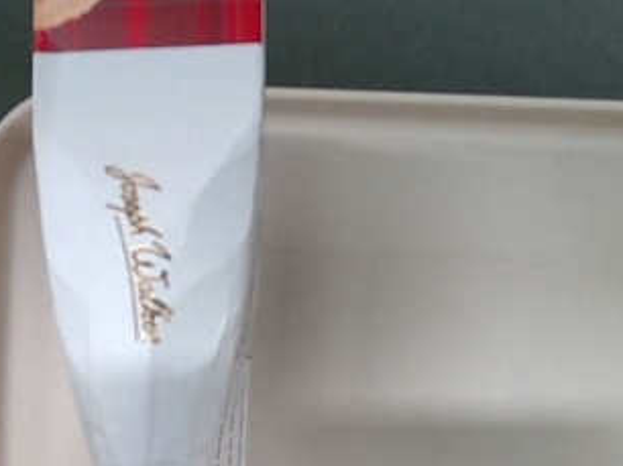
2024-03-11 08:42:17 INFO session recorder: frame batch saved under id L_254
Input: The spot at x=70, y=237 or the spot at x=497, y=60, farther from camera? Tell me briefly.
Output: The spot at x=497, y=60 is the more distant one.
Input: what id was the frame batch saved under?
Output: the frame batch was saved under id L_254.
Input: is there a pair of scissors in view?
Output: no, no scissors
Input: What is the distance between the camera and the box at x=151, y=222? Tell me briefly.
Output: About 5 in.
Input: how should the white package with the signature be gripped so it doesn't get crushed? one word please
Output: gently
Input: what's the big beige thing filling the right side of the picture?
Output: a shallow tray
